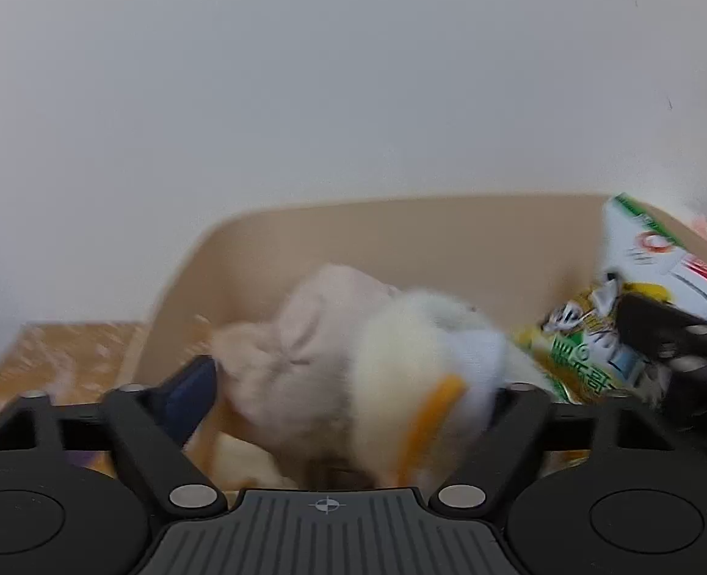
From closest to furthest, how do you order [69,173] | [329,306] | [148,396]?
[148,396], [329,306], [69,173]

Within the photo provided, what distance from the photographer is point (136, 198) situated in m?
0.32

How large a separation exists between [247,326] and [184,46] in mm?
192

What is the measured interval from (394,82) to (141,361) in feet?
0.77

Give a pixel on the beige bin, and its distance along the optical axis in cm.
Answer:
(452, 234), 28.1 cm

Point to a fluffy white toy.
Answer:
(409,362)

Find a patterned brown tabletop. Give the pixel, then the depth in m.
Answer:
(67,362), 0.325 m

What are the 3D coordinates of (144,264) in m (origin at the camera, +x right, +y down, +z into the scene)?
(-0.171, -0.017, 0.349)

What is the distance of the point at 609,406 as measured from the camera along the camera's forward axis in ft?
0.29

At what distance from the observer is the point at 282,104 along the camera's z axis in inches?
11.48

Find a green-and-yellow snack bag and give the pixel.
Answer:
(574, 350)

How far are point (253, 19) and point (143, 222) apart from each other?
0.573ft

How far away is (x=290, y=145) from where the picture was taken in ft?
1.01

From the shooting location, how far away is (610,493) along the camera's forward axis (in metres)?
0.06

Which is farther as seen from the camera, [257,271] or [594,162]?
[594,162]

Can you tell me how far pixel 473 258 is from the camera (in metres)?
0.29

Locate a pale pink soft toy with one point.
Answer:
[311, 338]

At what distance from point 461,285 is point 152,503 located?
0.849ft

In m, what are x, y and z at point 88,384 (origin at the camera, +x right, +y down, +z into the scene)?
(-0.201, 0.077, 0.305)

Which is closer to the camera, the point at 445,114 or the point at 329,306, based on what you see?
the point at 329,306

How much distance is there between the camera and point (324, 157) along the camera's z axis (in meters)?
0.31

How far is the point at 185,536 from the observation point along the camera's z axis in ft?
0.17
